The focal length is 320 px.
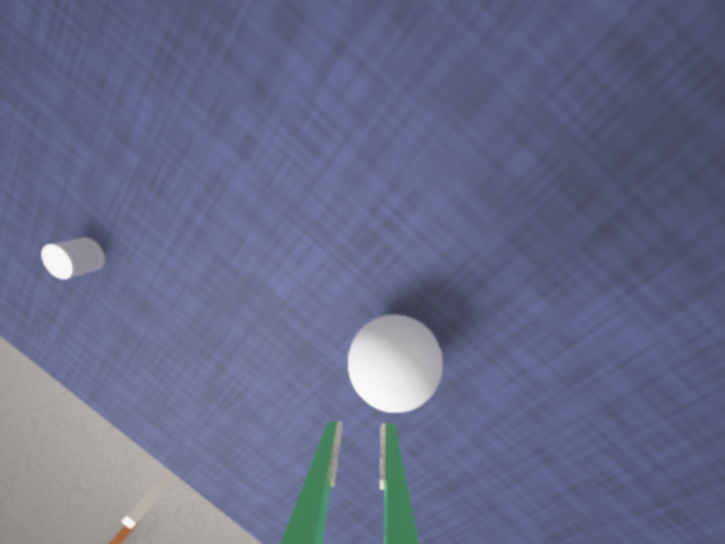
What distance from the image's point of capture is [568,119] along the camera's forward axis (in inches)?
4.64

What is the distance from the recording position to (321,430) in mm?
197

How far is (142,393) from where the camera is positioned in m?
0.225

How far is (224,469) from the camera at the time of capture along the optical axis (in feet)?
0.757

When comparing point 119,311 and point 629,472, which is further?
point 119,311

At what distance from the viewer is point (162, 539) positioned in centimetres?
184.8

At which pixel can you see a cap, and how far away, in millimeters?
[72, 258], 179 millimeters

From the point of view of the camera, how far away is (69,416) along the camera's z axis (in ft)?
5.507

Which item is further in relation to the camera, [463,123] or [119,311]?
[119,311]

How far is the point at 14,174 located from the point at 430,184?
0.775ft

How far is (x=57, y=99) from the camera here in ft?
0.554

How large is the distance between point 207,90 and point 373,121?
3.11 inches

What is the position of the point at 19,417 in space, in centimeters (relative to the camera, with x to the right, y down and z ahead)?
(-184.8, 79.0, 178.7)

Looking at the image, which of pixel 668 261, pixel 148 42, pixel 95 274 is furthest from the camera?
pixel 95 274

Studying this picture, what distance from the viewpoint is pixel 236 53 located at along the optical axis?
14.1 cm

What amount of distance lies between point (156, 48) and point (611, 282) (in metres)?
0.227

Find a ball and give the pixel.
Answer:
(394, 363)

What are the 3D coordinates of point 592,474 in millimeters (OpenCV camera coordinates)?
(123, 108, 162)

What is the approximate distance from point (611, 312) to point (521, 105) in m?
0.097
